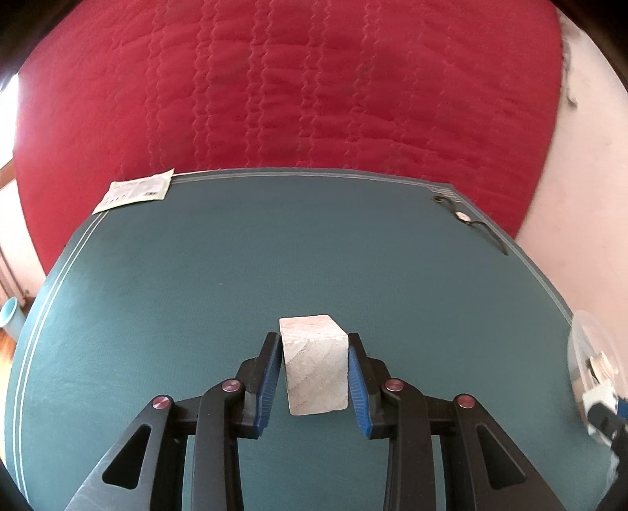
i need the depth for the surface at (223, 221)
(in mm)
270 millimeters from the camera.
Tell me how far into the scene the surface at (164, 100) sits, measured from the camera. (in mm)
Somewhere near 291 millimeters.
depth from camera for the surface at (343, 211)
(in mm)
Maybe 320 millimeters.
